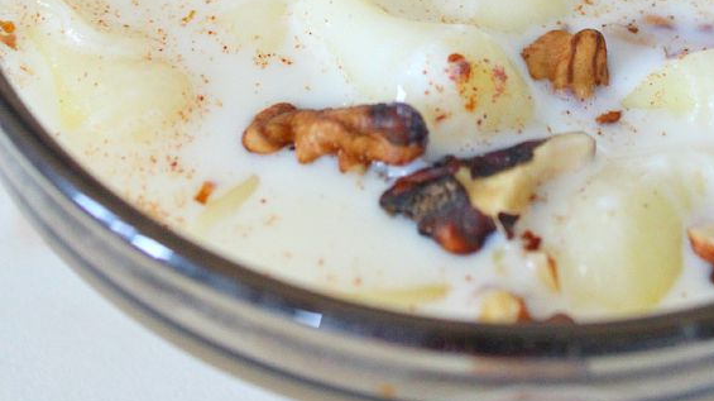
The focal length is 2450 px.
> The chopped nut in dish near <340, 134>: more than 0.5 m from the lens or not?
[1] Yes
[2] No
2
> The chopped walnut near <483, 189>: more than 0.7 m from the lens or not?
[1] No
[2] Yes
1
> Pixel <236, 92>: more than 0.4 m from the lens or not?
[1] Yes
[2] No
2
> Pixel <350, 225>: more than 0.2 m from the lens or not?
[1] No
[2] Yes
2
